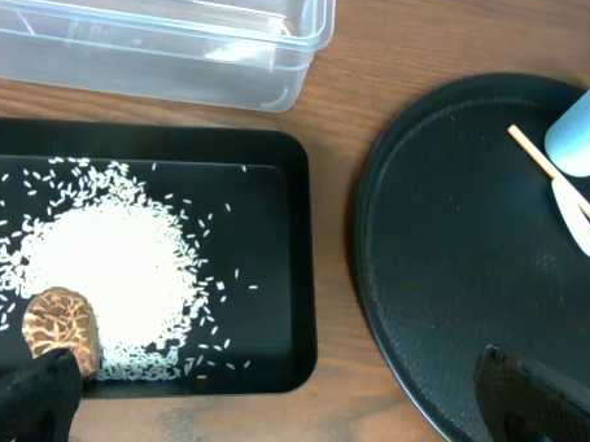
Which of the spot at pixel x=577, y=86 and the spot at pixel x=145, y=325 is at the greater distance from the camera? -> the spot at pixel x=577, y=86
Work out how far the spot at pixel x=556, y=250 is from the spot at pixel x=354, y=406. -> about 223 millimetres
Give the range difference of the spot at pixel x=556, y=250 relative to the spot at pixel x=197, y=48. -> about 83 millimetres
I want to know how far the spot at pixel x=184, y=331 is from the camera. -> about 296 millimetres
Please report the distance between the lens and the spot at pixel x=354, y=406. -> about 303 millimetres
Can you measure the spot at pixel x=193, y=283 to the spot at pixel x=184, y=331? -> about 35 millimetres
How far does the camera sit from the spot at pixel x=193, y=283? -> about 308 millimetres
